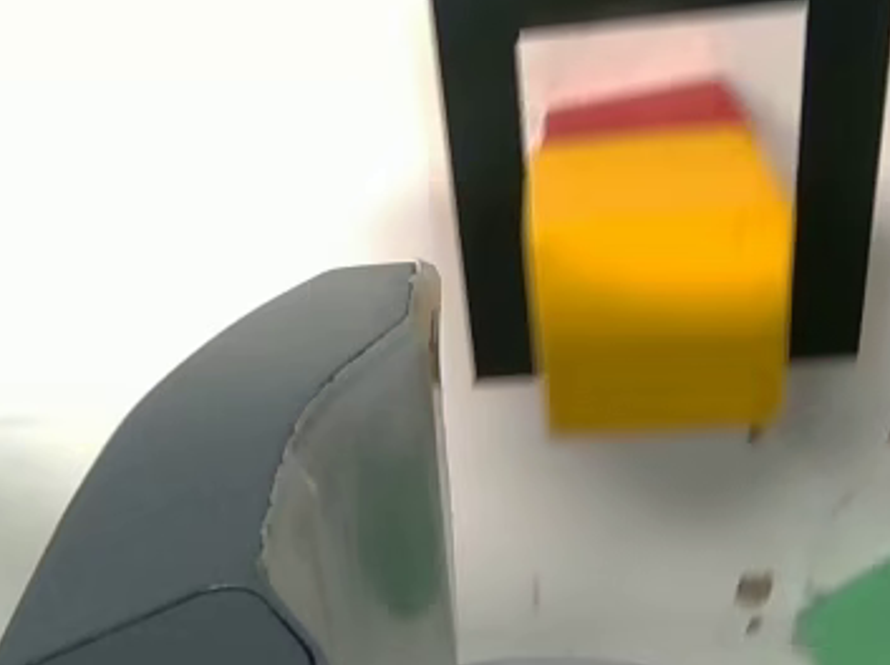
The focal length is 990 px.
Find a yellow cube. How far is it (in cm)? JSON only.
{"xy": [656, 230], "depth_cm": 15.6}
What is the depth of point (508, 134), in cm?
22.7
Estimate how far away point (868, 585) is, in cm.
28.3
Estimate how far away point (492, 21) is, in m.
0.214
